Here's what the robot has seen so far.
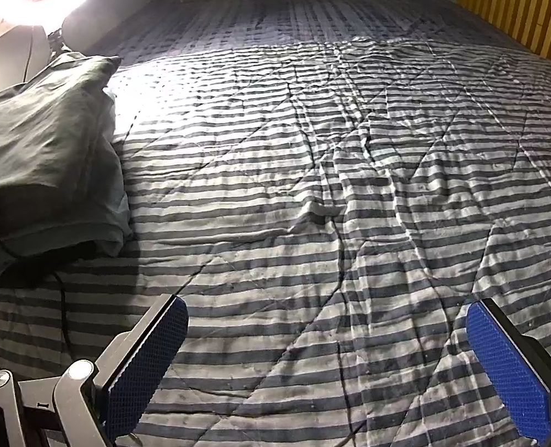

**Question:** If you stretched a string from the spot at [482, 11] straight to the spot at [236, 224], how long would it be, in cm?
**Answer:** 122.4

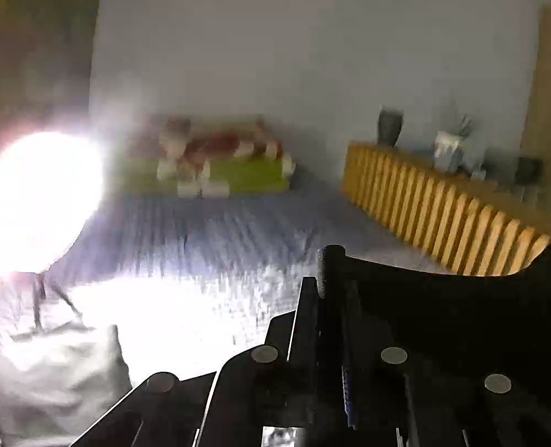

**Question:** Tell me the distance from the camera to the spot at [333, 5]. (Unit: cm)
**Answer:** 170.6

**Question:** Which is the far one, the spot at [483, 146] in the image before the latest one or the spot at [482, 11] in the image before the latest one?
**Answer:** spot at [482, 11] in the image before the latest one

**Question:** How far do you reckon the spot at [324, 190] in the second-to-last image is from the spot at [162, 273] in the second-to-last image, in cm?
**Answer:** 19.0

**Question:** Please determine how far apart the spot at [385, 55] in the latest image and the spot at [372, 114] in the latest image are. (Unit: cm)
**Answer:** 41.0

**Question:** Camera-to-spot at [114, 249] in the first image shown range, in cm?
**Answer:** 32.3

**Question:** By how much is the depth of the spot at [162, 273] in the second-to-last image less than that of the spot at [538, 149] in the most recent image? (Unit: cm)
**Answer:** 221.8

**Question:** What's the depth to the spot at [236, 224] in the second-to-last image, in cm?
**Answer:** 34.3

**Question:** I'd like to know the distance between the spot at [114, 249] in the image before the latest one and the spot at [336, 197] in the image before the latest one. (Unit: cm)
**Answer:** 24.1

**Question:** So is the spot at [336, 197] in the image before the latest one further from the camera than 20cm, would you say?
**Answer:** Yes.

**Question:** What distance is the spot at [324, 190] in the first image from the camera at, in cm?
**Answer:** 36.1

